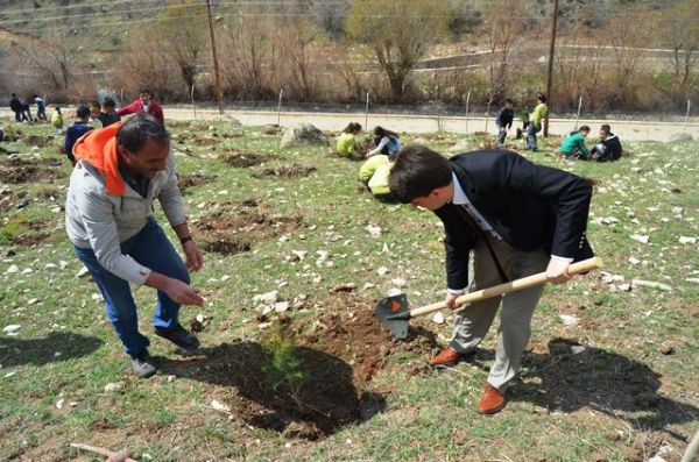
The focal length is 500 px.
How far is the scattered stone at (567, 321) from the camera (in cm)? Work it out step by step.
Opposite edges: (558, 316), (579, 320)
Actual size ≈ 16.1 cm
Size in the image = √((579 − 558)² + (320 − 316)²) = 21 px
Depth = focal length × actual size / size in the image = 500 × 16.1 / 21 = 383.3 cm
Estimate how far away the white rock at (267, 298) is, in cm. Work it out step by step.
Opposite edges: (253, 301), (279, 295)
Actual size ≈ 23.1 cm
Size in the image = √((279 − 253)² + (301 − 295)²) = 27 px
Depth = focal length × actual size / size in the image = 500 × 23.1 / 27 = 427.8 cm
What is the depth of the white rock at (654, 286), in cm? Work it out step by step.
Opposite edges: (631, 281), (672, 288)
Actual size ≈ 35.6 cm
Size in the image = √((672 − 631)² + (288 − 281)²) = 42 px
Depth = focal length × actual size / size in the image = 500 × 35.6 / 42 = 423.8 cm
